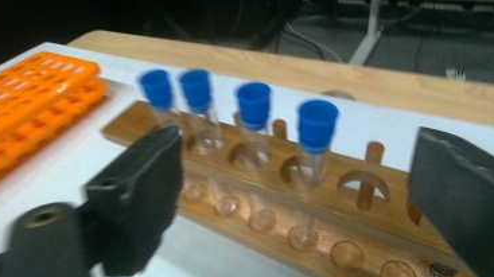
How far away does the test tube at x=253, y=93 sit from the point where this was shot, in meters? 0.134 meters
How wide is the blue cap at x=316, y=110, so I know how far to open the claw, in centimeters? 1.3 centimeters
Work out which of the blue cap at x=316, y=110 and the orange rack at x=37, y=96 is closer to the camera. the blue cap
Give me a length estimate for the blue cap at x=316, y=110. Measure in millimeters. 22 millimeters
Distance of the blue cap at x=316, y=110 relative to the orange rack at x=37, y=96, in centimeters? 32.9 centimeters
